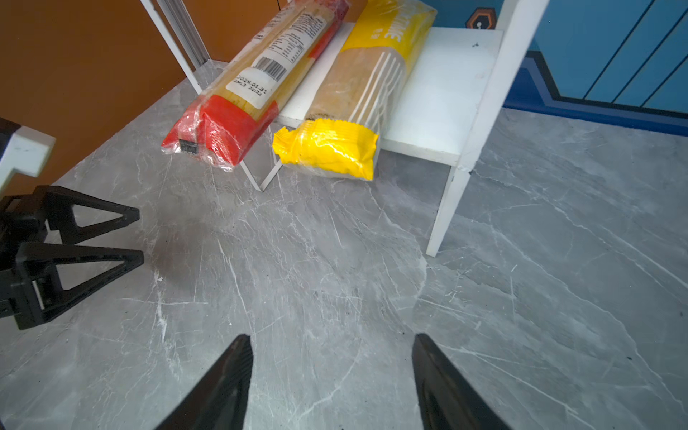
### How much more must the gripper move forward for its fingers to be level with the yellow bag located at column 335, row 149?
Looks like 98 mm.

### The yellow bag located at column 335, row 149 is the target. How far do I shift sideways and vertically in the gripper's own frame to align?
The gripper should go 2 mm left and 50 mm up.

